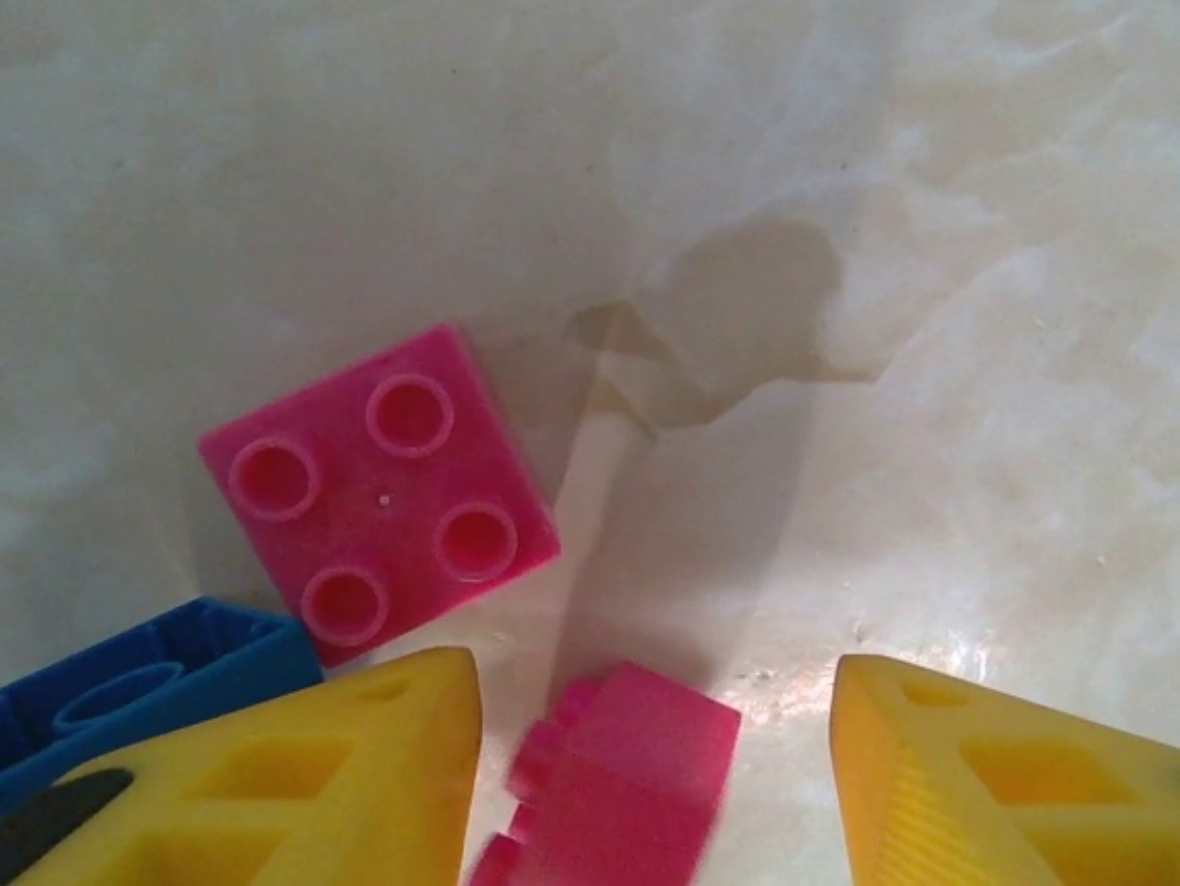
true width of the pink square plastic brick at pixel (379, 491):
31 millimeters
point-to-point distance the blue plastic brick at pixel (75, 725)–the pink square plastic brick at pixel (379, 491):
36 millimeters
the pink square plastic brick at pixel (379, 491) camera range:
92 millimeters
